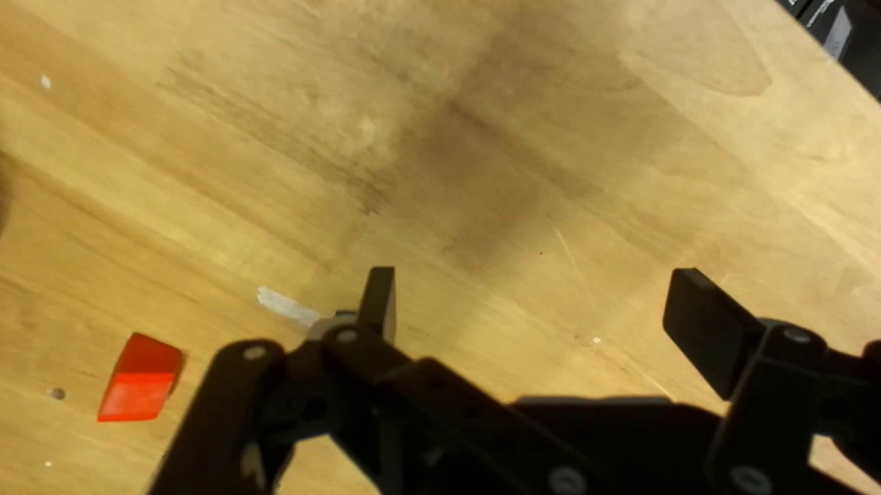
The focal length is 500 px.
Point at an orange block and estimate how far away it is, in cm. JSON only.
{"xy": [148, 365], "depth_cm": 30.1}
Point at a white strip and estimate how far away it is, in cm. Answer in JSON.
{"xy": [277, 301], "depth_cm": 31.6}
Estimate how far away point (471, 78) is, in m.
0.274
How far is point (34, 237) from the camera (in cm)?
29.1
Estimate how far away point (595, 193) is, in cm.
30.5
